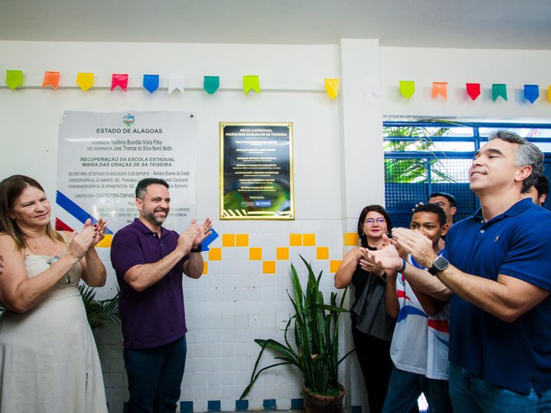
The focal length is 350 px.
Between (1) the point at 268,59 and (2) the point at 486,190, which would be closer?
(2) the point at 486,190

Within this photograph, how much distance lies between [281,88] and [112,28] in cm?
155

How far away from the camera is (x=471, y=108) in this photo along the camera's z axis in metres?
3.50

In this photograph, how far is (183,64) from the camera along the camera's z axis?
3.23m

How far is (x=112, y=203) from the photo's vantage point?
3.05 meters

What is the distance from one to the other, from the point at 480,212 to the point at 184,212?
2256 millimetres

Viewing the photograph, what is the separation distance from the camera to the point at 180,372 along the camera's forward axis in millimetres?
2232

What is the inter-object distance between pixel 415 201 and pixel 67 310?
9.52ft

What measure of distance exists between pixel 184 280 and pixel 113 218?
0.83 metres

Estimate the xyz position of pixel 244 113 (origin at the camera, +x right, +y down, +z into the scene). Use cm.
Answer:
(-29, -86, 326)

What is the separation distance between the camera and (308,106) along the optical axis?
3.33m

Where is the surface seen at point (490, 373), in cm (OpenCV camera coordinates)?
(83, 65, 142)

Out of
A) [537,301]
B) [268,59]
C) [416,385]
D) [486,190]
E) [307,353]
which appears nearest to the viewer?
[537,301]

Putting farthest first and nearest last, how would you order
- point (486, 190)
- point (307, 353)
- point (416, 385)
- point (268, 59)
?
point (268, 59)
point (307, 353)
point (416, 385)
point (486, 190)

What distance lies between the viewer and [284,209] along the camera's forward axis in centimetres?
322

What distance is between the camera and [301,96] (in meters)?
3.33

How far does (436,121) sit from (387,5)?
47.7 inches

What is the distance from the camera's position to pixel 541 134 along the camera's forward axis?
361cm

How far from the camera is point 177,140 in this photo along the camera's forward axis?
3177mm

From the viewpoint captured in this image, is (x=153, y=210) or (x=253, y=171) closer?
(x=153, y=210)

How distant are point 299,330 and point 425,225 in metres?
1.40

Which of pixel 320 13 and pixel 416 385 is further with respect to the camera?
pixel 320 13

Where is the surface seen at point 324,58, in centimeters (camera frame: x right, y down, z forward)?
(45, -141, 338)
